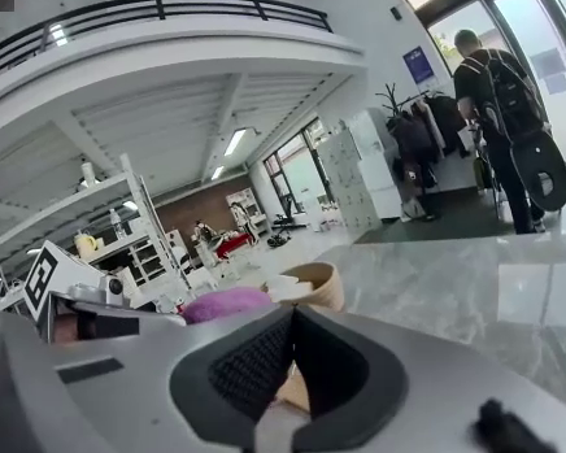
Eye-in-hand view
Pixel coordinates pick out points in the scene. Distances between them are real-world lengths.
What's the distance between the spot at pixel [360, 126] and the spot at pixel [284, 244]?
10 feet.
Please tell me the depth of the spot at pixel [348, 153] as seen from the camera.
10 feet.
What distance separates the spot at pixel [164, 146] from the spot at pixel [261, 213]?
10 feet.
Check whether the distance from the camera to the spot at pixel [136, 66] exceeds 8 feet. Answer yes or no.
No.
